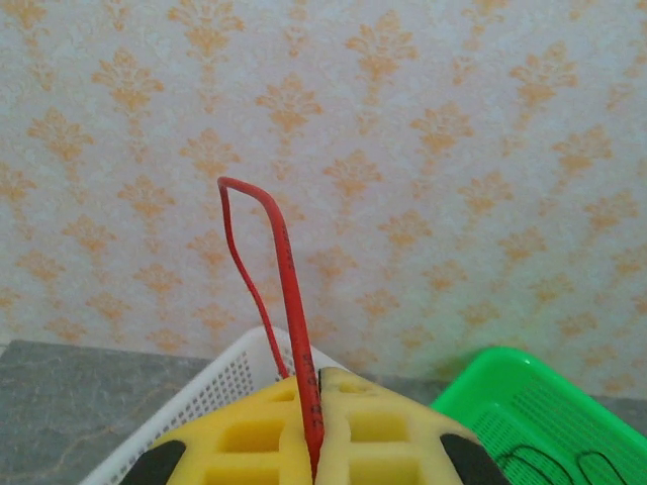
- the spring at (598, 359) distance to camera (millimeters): can't see any spring
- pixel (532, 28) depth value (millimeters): 315
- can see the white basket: yes
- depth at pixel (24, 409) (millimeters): 512
